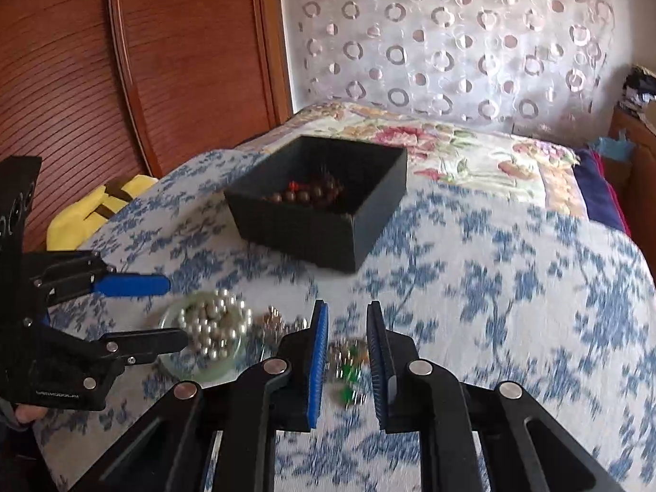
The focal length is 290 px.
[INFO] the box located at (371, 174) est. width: 15.2 cm
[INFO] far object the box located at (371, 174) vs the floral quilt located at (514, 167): the floral quilt
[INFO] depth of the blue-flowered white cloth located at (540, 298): 19.5 cm
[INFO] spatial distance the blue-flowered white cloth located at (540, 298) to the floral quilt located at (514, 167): 93.2 cm
